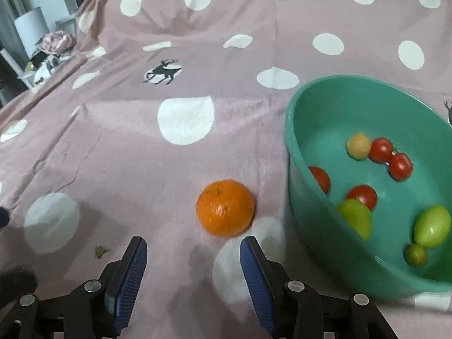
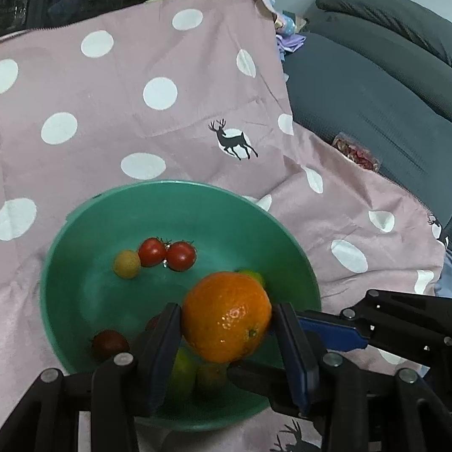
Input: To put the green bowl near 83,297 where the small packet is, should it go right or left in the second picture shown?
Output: Right
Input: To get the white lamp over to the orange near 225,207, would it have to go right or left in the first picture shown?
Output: Right
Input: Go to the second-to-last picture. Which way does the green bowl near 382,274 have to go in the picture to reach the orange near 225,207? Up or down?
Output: Up
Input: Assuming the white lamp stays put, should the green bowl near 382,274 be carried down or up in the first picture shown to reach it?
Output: Up
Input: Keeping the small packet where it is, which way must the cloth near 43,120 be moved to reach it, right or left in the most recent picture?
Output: Right
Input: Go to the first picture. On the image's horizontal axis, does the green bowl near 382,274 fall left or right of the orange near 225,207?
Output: Right
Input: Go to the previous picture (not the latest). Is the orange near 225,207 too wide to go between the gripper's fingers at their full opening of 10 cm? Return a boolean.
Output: False
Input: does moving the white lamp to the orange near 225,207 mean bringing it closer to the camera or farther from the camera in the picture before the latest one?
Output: Closer
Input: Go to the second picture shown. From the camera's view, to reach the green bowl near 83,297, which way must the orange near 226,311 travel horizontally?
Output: Left
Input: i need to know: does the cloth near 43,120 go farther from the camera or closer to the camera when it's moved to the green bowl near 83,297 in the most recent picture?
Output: Closer
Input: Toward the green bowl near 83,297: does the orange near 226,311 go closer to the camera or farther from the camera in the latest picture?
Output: Farther
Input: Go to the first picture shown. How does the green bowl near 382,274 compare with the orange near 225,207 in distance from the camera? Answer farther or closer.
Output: Closer
